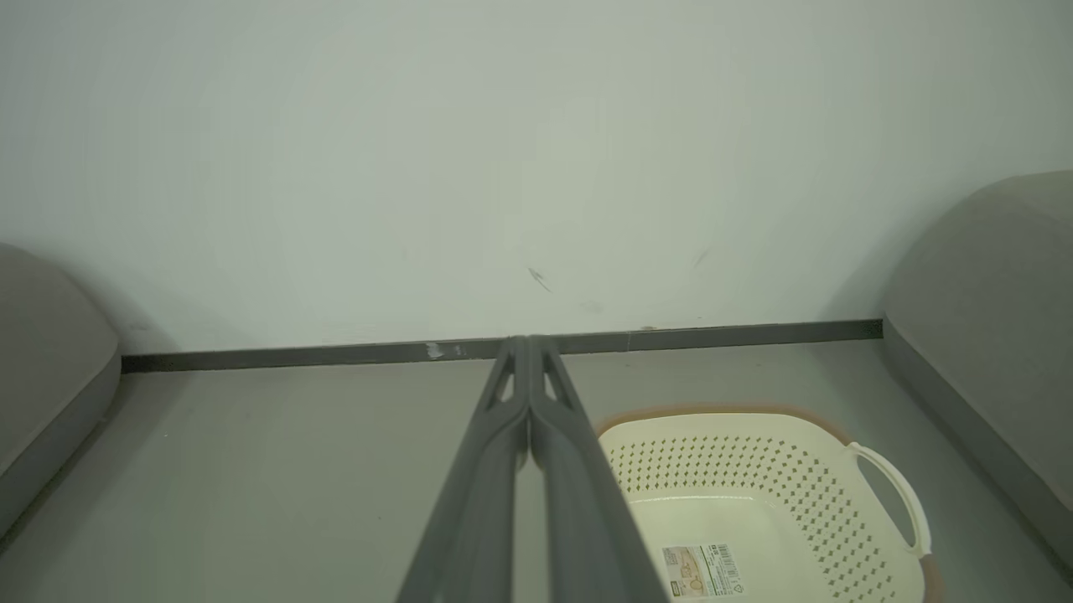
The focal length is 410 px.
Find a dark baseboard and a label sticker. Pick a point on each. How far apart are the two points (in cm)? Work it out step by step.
Dark baseboard: pixel (843, 329), depth ≈ 72.0 cm
Label sticker: pixel (702, 568), depth ≈ 43.6 cm
Difference in the image plane ≈ 43.7 cm
Depth difference = 72.0 - 43.6 = 28.4 cm
Total distance = √(difference in the image plane² + depth difference²) = √(43.7² + 28.4²) = 52.1 cm
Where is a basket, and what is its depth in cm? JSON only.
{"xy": [765, 524], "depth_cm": 47.0}
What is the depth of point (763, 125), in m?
0.498
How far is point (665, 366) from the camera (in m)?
0.690
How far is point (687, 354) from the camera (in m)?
0.713
